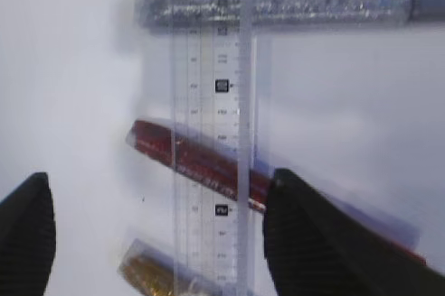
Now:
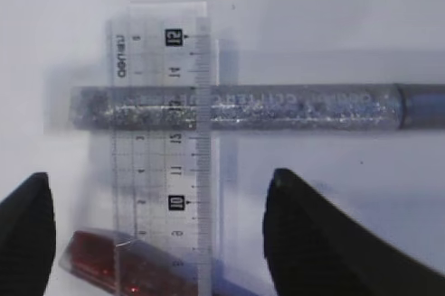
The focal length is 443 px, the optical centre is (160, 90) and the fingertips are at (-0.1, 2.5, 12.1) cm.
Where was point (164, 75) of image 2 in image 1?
out of view
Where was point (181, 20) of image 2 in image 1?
out of view
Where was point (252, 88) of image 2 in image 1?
out of view
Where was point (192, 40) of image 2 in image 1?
out of view
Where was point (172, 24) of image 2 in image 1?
out of view
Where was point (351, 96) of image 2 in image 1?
out of view
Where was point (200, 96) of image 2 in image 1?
out of view
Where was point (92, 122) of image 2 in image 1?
[153, 21]
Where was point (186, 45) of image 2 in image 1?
out of view
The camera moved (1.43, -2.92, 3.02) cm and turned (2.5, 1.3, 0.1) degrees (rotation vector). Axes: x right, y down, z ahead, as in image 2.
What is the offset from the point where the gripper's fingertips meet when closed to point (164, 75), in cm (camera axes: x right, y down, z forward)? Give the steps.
Same point in image 1: out of view, so can't triangulate
Depth ≈ 13.1 cm
Right of the camera = (x - centre x) · depth / focal length = (164 - 160) · 13.1 / 443 = 0.1 cm
Down from the camera = (y - centre y) · depth / focal length = (75 - 90) · 13.1 / 443 = -0.4 cm
Offset = (right, down, depth) - fingertips = (0.1, -0.4, 13.1) - (-0.1, 2.5, 12.1) = (0.2, -2.9, 1.0) cm
Between the fingers? no
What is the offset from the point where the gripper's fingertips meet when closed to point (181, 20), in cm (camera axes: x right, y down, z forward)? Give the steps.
Same point in image 1: out of view, so can't triangulate
Depth ≈ 12.6 cm
Right of the camera = (x - centre x) · depth / focal length = (181 - 160) · 12.6 / 443 = 0.6 cm
Down from the camera = (y - centre y) · depth / focal length = (20 - 90) · 12.6 / 443 = -2.0 cm
Offset = (right, down, depth) - fingertips = (0.6, -2.0, 12.6) - (-0.1, 2.5, 12.1) = (0.7, -4.5, 0.5) cm
Between the fingers? no
